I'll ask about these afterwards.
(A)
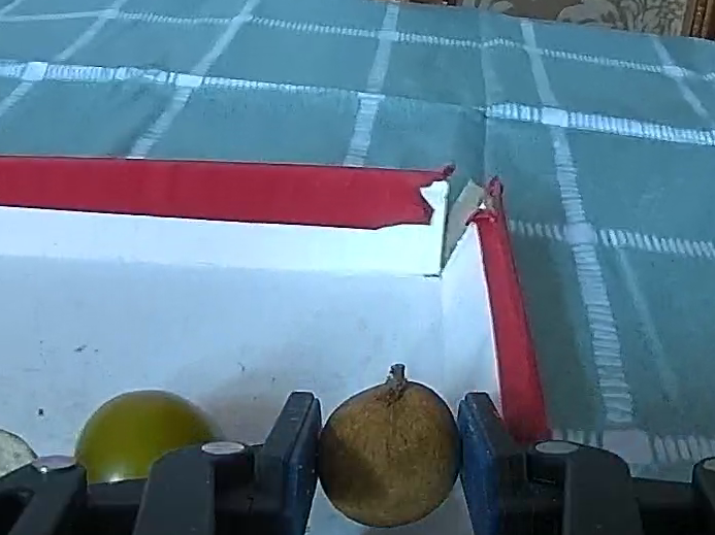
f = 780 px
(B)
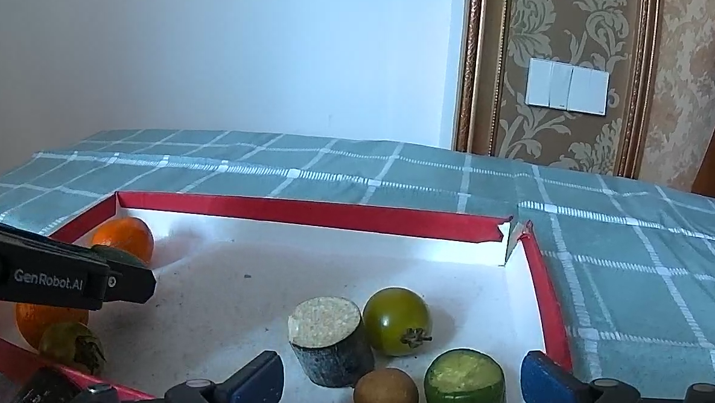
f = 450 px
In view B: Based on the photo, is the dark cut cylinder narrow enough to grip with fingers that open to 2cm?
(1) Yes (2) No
2

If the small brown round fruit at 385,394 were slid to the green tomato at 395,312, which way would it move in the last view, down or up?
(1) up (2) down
1

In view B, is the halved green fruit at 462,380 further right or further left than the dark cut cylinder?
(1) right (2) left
1

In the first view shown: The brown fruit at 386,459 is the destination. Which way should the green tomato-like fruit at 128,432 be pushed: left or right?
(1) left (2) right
2

